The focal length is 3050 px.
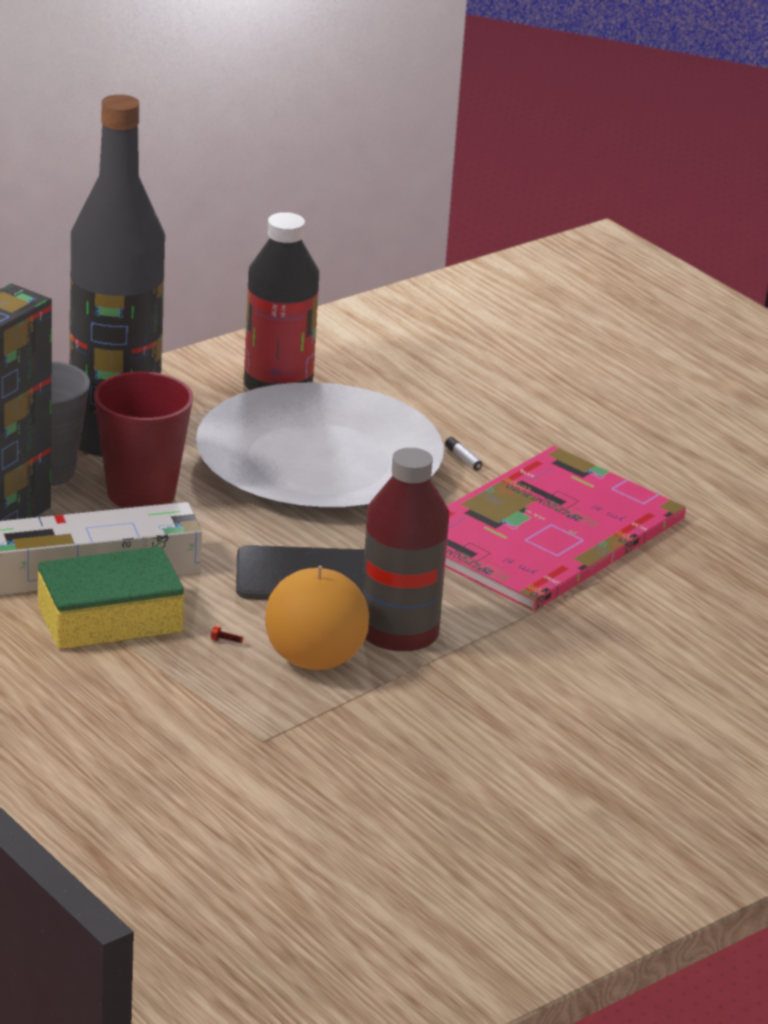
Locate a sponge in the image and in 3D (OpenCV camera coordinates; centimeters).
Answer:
(110, 597), at (-20.3, 6.3, 225.9)

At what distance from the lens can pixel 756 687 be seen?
89.93 inches

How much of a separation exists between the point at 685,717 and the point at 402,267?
103.8 cm

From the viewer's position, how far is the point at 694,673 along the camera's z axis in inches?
90.36

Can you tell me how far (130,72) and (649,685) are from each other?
2.908 feet

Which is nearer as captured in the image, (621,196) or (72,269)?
(72,269)

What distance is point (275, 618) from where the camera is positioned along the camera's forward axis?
223.6 cm

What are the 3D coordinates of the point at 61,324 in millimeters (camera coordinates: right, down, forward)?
(-309, -179, 2918)

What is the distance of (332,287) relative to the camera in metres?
3.126

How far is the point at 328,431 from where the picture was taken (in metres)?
2.564

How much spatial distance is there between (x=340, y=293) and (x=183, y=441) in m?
0.738

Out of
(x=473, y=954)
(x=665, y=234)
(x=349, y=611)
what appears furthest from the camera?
(x=665, y=234)

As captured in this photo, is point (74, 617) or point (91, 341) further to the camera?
point (91, 341)

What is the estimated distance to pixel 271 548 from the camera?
239.2 centimetres

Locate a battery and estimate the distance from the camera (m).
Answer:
(463, 453), 2.539 m

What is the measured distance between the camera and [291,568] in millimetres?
2369

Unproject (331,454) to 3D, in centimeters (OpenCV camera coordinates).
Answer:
(-4.4, -4.8, 253.2)

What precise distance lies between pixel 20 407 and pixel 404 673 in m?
0.368

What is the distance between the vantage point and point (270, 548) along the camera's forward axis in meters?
2.392
